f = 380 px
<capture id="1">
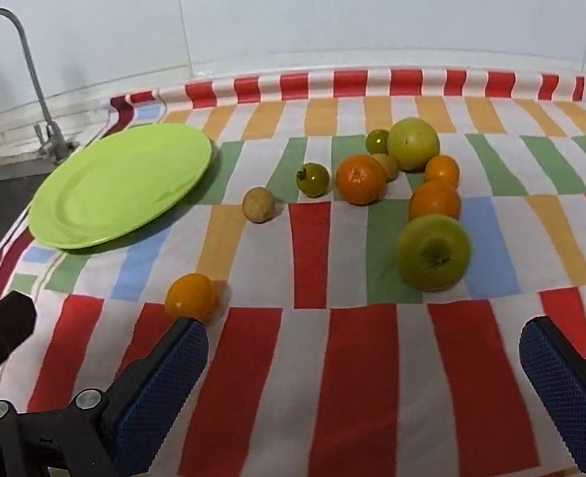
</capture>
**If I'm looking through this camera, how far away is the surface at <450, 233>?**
0.214 m

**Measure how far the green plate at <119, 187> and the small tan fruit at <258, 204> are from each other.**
0.181 m

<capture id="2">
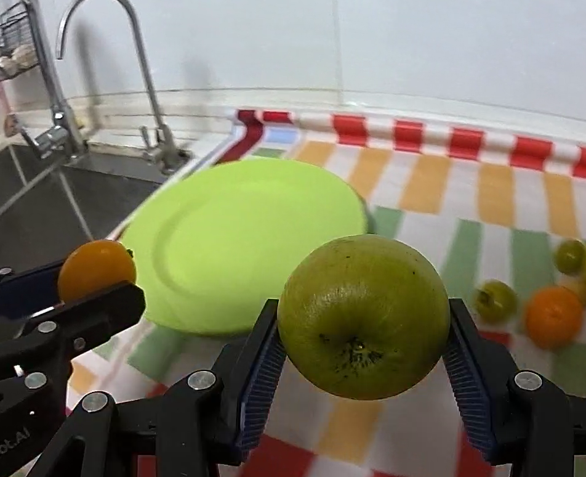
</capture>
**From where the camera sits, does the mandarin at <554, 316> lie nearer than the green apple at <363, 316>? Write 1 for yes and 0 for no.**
0

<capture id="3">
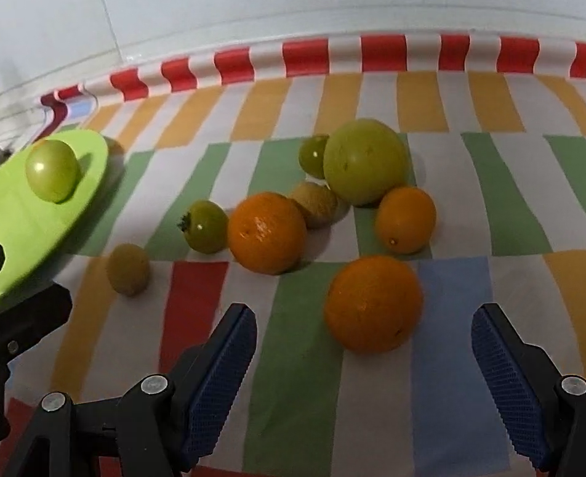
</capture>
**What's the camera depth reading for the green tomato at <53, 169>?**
0.258 m

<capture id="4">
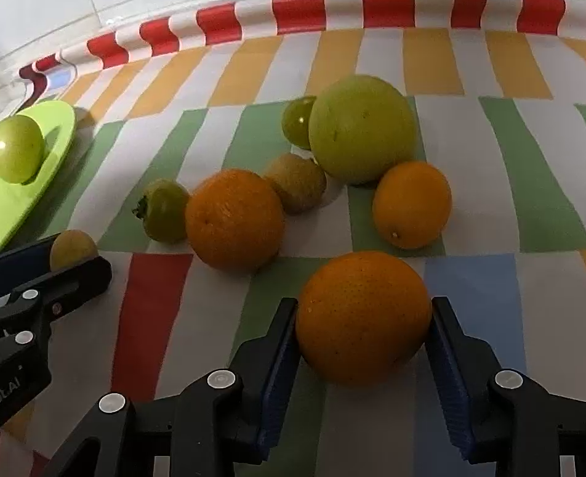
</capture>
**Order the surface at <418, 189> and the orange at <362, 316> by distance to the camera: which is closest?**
The orange at <362, 316>

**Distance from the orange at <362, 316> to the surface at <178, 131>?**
0.191 m

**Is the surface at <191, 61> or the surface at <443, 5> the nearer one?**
The surface at <443, 5>

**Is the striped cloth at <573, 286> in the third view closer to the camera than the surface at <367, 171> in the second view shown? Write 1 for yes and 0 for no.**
1

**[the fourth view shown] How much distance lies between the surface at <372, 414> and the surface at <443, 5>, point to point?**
0.293 m

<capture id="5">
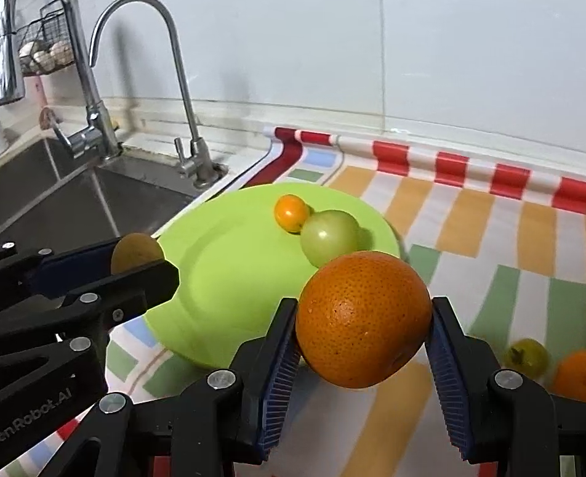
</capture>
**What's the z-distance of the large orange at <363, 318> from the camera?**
0.094 m

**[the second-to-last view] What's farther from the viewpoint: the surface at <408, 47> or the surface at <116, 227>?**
The surface at <408, 47>

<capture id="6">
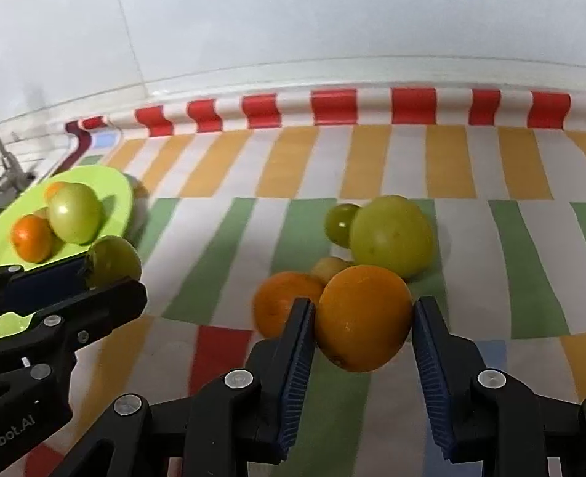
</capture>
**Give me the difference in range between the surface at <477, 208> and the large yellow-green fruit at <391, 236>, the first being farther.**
0.054 m

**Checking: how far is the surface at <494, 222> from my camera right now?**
0.234 m

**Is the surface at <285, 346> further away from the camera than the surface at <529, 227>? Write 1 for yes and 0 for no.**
0

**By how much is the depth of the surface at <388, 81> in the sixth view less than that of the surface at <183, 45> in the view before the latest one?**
0.192 m

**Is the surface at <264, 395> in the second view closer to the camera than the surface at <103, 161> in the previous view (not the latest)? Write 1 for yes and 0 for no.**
1

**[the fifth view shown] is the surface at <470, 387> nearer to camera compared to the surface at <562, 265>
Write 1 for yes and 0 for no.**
1

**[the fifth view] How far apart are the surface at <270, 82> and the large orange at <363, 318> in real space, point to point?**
0.438 m

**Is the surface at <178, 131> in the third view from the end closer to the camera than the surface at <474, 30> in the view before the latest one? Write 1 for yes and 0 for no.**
1

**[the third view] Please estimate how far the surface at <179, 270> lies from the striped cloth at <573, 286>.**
0.217 m

